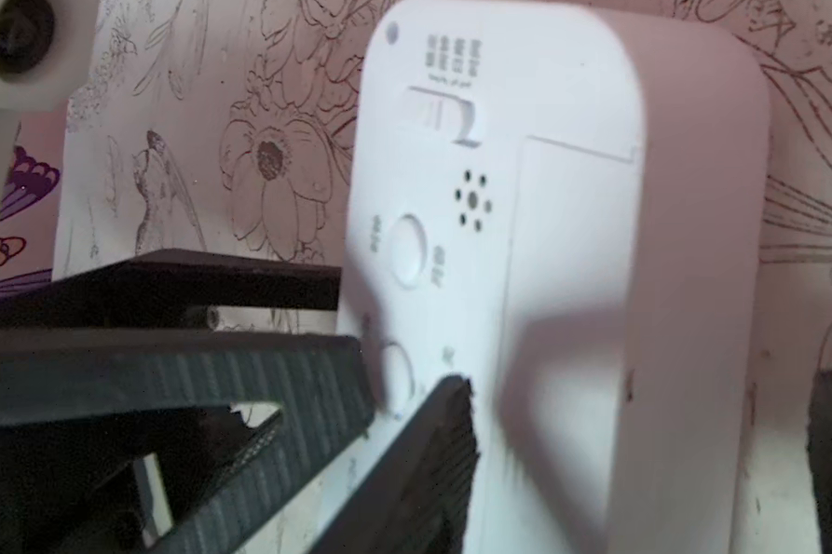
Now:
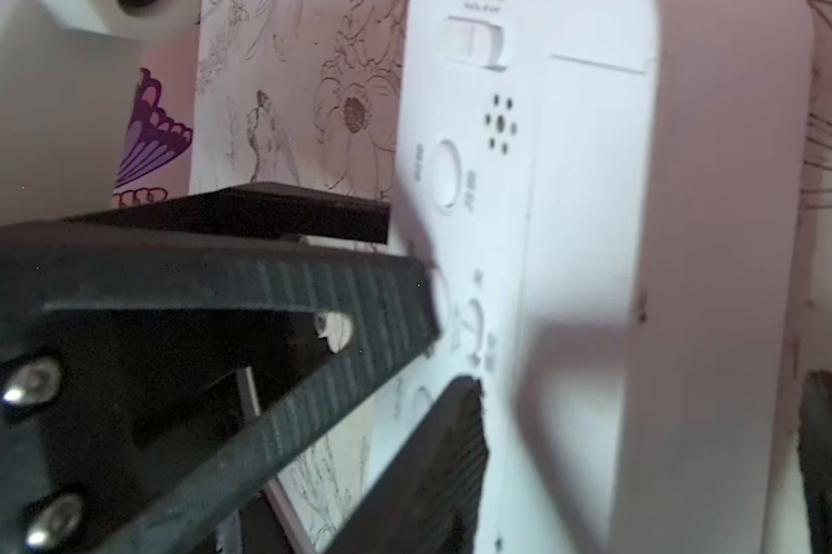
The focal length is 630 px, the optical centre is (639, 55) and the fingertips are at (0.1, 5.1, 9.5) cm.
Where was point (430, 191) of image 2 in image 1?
[390, 265]
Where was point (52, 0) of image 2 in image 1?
out of view
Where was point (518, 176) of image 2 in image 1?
[493, 254]
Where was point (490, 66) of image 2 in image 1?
[460, 141]
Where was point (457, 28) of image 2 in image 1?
[422, 100]
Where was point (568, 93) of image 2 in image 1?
[549, 175]
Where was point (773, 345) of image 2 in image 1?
[737, 396]
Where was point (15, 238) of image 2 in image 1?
out of view
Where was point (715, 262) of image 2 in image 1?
[688, 328]
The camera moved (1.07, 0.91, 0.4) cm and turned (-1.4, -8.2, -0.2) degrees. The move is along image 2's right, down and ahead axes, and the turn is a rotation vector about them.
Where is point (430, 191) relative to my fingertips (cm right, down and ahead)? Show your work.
Match in image 1: (390, 265)
Lens distortion: small
Corrected for the turn = (390, 265) rotated by (1.4, 8.2, 0.2) degrees = (490, 239)
Parallax in x = 490 - 430 = 60 px
Pixels from centre = 490 - 639 = -149 px
Depth = (focal length × move right - pixels from centre × move ahead) / parallax = (630 × 1.07 - (-149) × 0.4) / 60 = (674.1 - (-59.6)) / 60 = 733.7 / 60 = 12.2 cm
Right of the camera = (x - centre x) × depth / focal length = (430 - 639) × 12.2 / 630 = -4.0 cm
Down from the camera = (y - centre y) × depth / focal length = (191 - 55) × 12.2 / 630 = 2.6 cm
Offset = (right, down, depth) - fingertips = (-4.0, 2.6, 12.2) - (0.1, 5.1, 9.5) = (-4.1, -2.5, 2.7) cm
Between the fingers? no
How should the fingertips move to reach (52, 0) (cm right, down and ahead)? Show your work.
Match in image 1: out of view, so can't triangulate
Depth by eye ≈ 13.8 cm
Right of the camera = (x - centre x) × depth / focal length = (52 - 639) × 13.8 / 630 = -12.9 cm
Down from the camera = (y - centre y) × depth / focal length = (0 - 55) × 13.8 / 630 = -1.2 cm
Offset = (right, down, depth) - fingertips = (-12.9, -1.2, 13.8) - (0.1, 5.1, 9.5) = (-13.0, -6.3, 4.3) cm
Between the fingers? no
